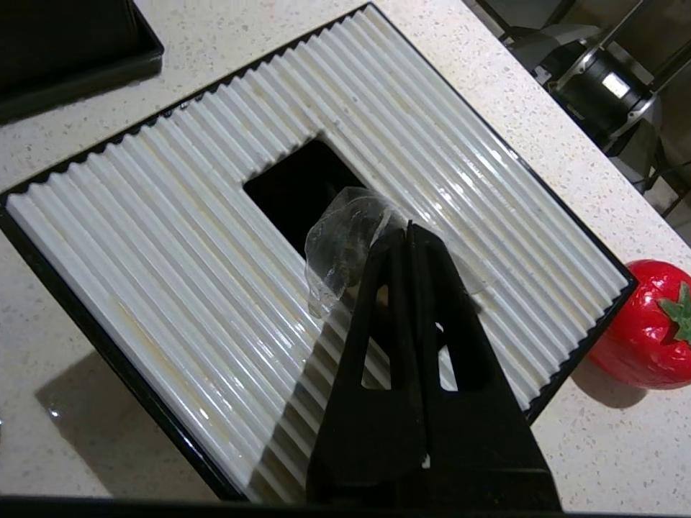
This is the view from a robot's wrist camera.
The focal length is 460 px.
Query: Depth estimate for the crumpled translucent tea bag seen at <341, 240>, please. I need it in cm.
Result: 12.4 centimetres
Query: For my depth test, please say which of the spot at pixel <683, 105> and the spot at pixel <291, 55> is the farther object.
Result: The spot at pixel <683, 105>
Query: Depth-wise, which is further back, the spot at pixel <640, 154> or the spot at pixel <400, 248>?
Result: The spot at pixel <640, 154>
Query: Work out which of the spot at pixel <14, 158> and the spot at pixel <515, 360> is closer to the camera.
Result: The spot at pixel <515, 360>
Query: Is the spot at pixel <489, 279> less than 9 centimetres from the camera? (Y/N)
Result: N
